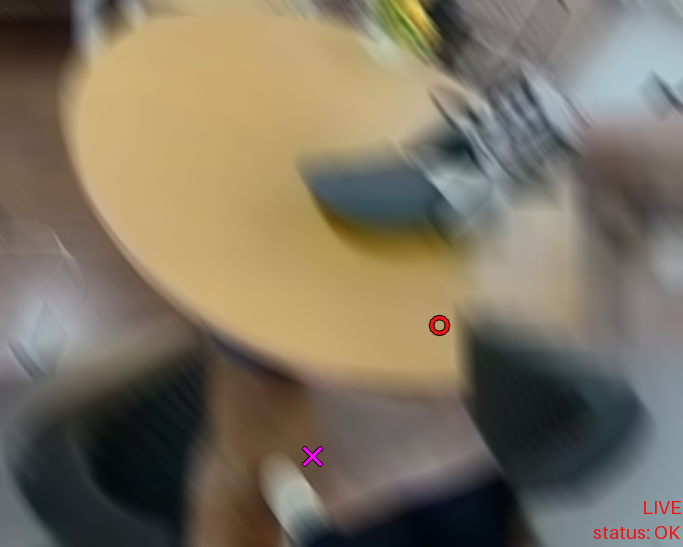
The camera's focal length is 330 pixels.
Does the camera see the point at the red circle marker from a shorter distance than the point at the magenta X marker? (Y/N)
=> Y
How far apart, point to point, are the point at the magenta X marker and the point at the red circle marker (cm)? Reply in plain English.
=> 81.2 centimetres
